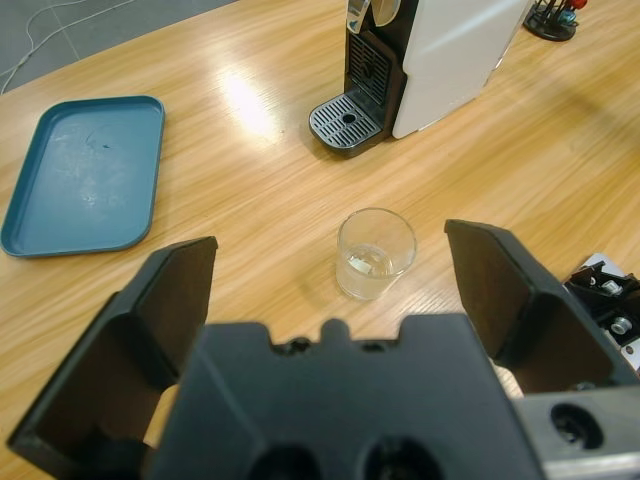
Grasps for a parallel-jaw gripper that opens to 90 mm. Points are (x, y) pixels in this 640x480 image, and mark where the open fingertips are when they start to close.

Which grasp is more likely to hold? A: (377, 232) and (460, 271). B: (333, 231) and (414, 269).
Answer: B

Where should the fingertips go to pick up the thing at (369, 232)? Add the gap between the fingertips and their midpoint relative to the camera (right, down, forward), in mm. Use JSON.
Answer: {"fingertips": [[332, 232], [415, 268]], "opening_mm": 90, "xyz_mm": [47, -9, 298]}

